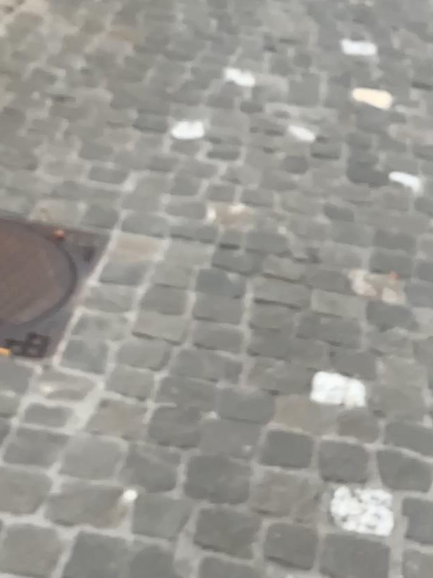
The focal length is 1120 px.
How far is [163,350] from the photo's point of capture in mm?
2136

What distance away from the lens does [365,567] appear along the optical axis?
1706 mm

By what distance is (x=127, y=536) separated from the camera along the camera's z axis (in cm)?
171

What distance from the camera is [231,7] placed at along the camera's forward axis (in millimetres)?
3889

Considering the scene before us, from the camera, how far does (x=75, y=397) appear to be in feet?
6.51

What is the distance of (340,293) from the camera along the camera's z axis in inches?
93.5

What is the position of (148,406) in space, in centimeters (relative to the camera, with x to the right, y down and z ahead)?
(-12, 20, 198)

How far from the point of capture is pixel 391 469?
1.91m

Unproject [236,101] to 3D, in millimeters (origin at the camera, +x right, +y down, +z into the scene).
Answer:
(56, -543, 3210)

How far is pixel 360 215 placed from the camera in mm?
2690

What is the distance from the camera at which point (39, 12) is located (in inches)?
141
